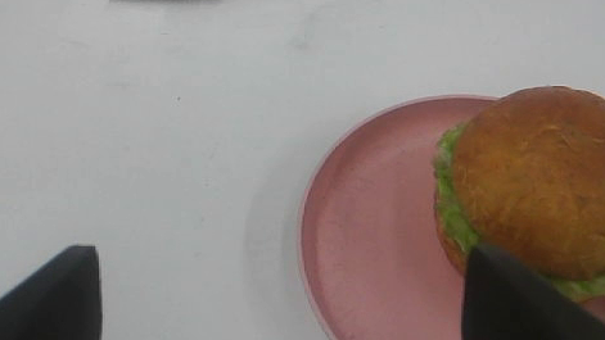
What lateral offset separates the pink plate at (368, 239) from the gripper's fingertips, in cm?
right 5.5cm

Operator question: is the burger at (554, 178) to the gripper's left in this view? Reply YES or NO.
NO

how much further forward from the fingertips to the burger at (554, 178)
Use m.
0.175m

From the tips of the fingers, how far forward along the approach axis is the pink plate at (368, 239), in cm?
23.3cm

